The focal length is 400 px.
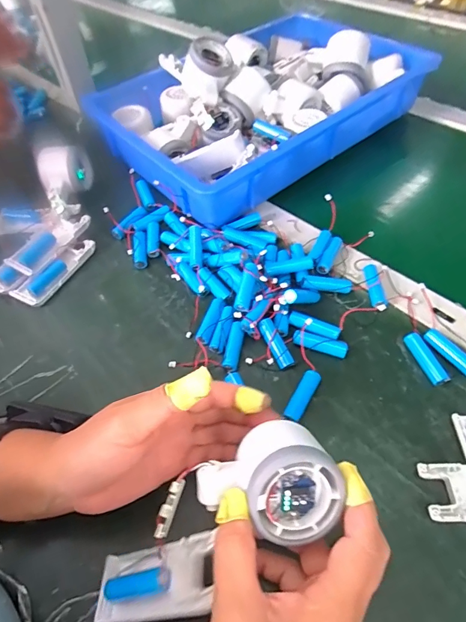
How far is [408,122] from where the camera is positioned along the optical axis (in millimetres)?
619

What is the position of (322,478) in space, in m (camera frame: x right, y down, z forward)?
(0.053, 0.099, 0.236)

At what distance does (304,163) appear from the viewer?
503 millimetres

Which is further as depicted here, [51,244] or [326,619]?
[51,244]

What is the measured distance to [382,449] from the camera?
0.329m

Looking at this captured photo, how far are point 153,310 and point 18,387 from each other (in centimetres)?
15.1

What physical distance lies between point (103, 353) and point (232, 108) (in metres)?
0.361

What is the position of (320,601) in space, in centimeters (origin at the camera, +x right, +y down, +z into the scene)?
(4.4, 14.6, 19.9)

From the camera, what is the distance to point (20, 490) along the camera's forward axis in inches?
10.11

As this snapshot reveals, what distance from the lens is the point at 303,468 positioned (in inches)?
9.04

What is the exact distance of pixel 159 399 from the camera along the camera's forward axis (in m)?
0.242

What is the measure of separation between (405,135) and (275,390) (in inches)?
19.67

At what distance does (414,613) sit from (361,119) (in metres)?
0.509

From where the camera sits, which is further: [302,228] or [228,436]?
[302,228]

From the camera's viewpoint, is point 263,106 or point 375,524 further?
point 263,106

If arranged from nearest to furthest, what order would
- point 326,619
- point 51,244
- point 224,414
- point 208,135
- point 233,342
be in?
point 326,619
point 224,414
point 233,342
point 51,244
point 208,135

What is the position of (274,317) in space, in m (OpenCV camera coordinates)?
(0.040, 0.007, 0.391)

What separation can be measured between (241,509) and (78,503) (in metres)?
0.115

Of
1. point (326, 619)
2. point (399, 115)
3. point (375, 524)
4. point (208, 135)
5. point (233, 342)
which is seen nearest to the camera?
point (326, 619)

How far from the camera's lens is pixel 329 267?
1.416 feet

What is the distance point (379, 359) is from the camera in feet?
1.242

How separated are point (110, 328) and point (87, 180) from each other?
0.817ft

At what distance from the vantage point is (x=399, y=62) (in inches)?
21.96
